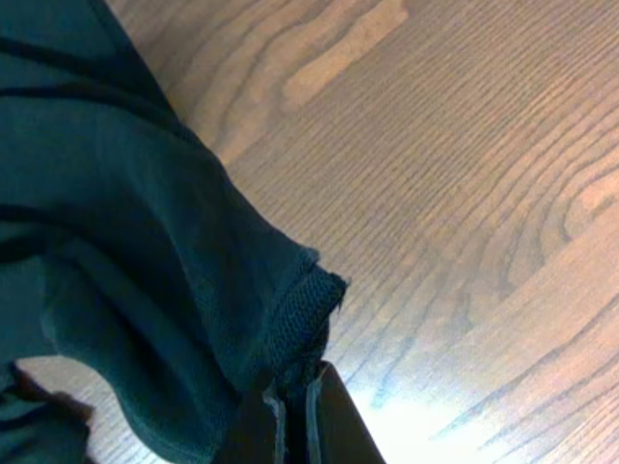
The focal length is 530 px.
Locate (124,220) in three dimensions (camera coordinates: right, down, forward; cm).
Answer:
(-11.2, -0.7, 31.8)

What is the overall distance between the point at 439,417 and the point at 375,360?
5.6 centimetres

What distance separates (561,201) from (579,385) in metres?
0.121

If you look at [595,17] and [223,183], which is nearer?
[223,183]

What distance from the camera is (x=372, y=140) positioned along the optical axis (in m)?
0.333

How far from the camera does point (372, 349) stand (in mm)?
337

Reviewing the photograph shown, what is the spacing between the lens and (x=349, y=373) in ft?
1.101

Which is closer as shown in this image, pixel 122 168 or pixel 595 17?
pixel 122 168

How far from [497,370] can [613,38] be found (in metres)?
0.232

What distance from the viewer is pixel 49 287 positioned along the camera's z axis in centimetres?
30.6

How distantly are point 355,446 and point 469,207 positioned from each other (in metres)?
0.294

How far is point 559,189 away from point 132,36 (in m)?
0.288

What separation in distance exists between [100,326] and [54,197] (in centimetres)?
8.3

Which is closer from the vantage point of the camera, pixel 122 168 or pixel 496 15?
pixel 122 168

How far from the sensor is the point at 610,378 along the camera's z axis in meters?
0.356

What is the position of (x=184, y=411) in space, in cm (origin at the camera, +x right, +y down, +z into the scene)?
(-7.4, 10.6, 31.4)

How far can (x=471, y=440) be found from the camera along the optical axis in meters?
0.346

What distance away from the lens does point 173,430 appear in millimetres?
311

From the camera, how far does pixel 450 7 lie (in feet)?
1.105

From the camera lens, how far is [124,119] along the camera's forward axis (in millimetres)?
307

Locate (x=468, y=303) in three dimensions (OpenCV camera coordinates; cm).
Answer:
(10.1, 4.6, 34.3)
